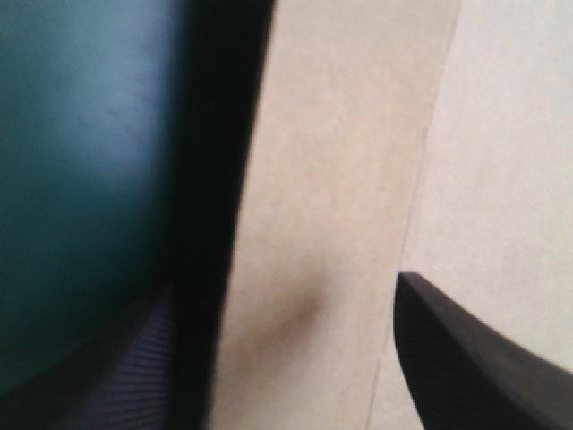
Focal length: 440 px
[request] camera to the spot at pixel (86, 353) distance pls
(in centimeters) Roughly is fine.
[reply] About 8 cm
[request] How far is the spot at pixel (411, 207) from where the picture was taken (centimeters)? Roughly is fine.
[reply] About 19 cm
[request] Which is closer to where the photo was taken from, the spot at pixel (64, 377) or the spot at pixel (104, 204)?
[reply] The spot at pixel (64, 377)
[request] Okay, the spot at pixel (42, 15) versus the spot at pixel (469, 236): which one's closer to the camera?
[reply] The spot at pixel (42, 15)
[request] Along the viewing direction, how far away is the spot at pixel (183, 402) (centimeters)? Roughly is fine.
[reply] About 15 cm
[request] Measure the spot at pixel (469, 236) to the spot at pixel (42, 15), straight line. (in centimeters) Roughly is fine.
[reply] About 19 cm
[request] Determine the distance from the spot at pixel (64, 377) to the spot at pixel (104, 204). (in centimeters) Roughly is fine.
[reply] About 6 cm
